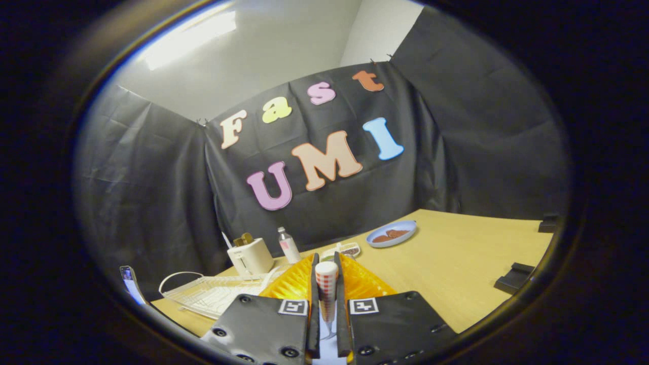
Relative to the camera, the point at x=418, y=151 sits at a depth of 85.6 cm.
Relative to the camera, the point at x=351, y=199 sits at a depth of 96.2 cm.
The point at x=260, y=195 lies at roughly 103.3 cm from the camera.
